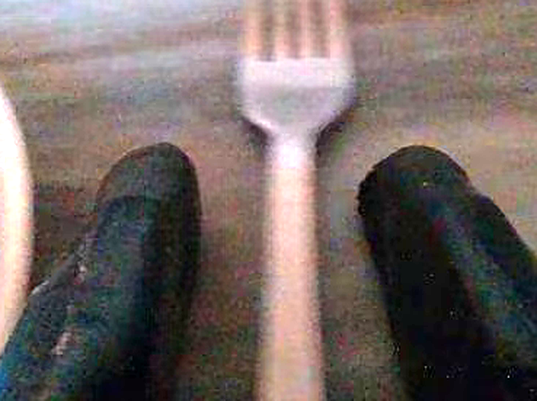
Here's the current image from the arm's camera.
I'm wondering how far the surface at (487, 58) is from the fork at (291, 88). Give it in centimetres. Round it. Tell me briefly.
Somewhere around 4 cm.
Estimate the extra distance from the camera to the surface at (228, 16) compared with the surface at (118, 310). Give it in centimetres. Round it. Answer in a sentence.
It's 7 cm farther away.
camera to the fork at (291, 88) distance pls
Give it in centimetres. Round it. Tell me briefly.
Depth: 11 cm.
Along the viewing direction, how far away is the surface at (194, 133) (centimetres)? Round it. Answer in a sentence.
It's roughly 11 cm from the lens.
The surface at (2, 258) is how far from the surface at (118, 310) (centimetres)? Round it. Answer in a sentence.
I get 3 cm.
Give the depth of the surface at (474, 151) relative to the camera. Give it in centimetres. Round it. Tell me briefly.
Depth: 10 cm.
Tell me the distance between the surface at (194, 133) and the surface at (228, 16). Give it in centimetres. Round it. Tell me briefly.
Around 3 cm.
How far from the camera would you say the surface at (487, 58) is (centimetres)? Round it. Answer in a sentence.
It's 11 cm away.
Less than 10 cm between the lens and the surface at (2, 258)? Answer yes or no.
Yes.
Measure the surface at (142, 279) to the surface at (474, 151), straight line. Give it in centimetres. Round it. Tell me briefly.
Looks like 6 cm.
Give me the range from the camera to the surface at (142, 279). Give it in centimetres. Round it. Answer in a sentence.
It's about 7 cm away.
